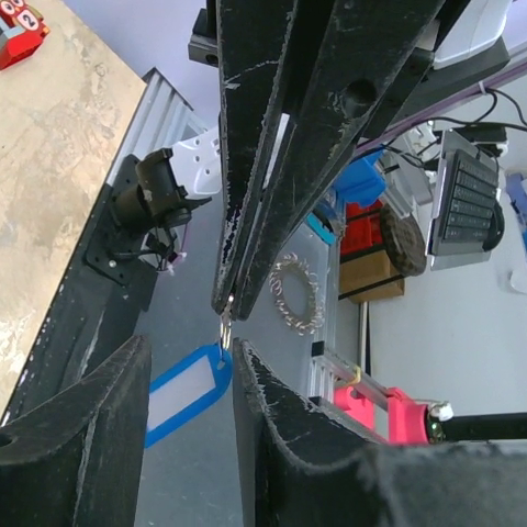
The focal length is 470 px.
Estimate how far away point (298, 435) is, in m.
0.074
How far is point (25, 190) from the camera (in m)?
0.565
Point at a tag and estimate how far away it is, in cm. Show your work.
Pixel: (188, 393)
Edges: (166, 371), (197, 414)
Span in the image = √((197 − 166)² + (414 − 371)²) = 53 px
True span ≈ 1.8 cm
Depth = focal length × true span ÷ span in the image = 470 × 1.8 ÷ 53 = 16.0 cm
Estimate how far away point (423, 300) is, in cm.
283.7
